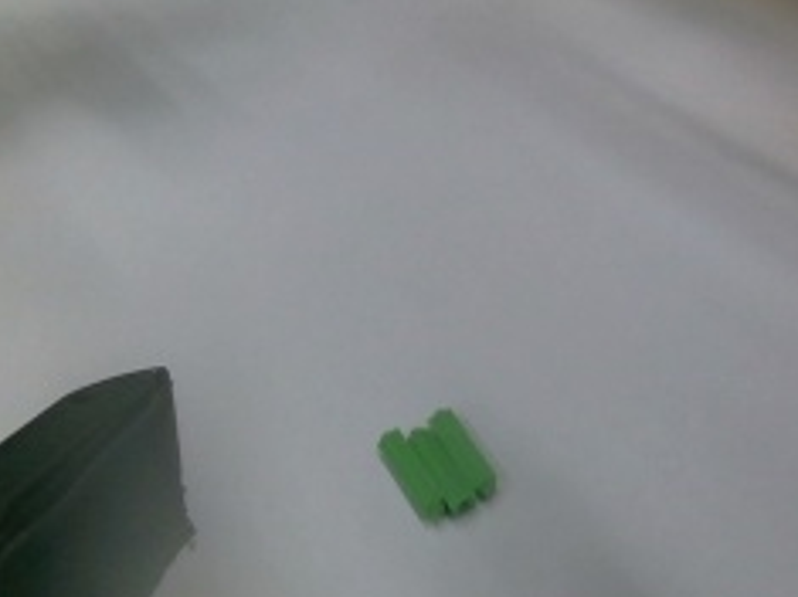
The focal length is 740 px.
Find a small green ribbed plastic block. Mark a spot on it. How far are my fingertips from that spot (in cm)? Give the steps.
Where the fingertips would meet: at (518, 402), depth ≈ 11.2 cm
Small green ribbed plastic block: at (439, 463), depth ≈ 18.5 cm
Forward = object depth - fingertip depth = 18.5 - 11.2 = 7.3 cm
Right of the fingertips ≈ -1.4 cm
Down from the fingertips ≈ 2.1 cm
Straight-line distance = √(forward² + right² + down²) = √(7.3² + (-1.4)² + 2.1²) = 7.7 cm
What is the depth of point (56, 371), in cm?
22.5
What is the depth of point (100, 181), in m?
0.287
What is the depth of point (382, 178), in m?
0.264
